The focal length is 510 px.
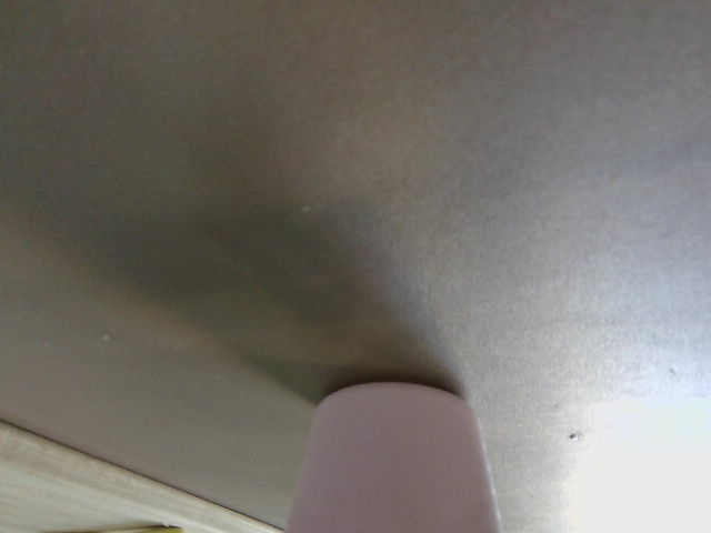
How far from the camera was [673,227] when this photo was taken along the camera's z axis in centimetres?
10.0

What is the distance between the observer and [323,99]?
82 mm

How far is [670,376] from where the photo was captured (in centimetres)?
15.1

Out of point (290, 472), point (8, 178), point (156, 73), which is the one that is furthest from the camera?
point (290, 472)

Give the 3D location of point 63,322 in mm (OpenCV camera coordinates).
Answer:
(-86, 17, 151)

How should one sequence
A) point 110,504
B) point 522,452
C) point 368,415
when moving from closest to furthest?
point 368,415, point 522,452, point 110,504

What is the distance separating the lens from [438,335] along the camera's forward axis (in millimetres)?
141

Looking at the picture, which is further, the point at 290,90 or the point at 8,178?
the point at 8,178

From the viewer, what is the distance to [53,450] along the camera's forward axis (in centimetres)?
25.1

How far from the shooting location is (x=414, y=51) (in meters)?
0.07

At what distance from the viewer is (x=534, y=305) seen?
0.413ft

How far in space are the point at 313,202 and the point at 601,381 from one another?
111 millimetres

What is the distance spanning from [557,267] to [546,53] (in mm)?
53

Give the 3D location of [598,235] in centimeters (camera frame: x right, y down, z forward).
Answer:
(4.9, -0.6, 10.4)

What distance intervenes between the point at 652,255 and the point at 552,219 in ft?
0.08

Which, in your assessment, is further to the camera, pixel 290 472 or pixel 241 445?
pixel 290 472

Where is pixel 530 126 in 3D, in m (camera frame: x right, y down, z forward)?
(0.028, -0.023, 0.083)

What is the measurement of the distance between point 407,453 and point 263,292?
5.9cm

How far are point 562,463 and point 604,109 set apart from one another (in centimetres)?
19.0

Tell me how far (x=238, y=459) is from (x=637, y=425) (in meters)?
0.18

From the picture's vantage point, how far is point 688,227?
0.10 meters

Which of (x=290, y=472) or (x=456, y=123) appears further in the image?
(x=290, y=472)

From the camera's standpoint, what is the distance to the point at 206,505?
1.115ft
